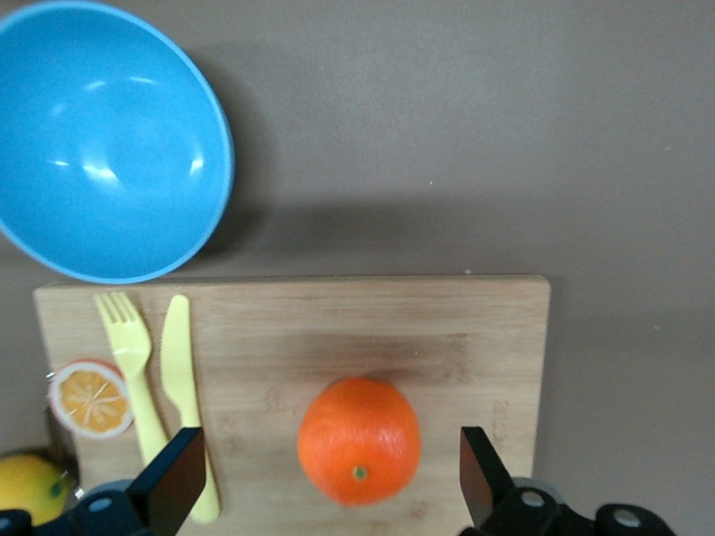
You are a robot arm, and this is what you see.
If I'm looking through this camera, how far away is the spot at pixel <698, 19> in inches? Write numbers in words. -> Ten inches.
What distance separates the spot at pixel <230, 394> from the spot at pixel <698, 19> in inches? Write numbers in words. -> Fourteen inches.
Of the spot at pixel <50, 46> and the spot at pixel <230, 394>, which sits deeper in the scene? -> The spot at pixel <230, 394>.
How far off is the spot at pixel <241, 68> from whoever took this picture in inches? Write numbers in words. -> Ten inches.
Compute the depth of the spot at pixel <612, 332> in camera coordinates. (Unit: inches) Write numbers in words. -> Eleven inches.
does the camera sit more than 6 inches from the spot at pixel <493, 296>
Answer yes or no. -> Yes.
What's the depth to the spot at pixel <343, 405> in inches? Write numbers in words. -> Ten inches.
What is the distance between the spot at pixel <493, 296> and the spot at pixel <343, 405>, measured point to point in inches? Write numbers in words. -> Four inches.
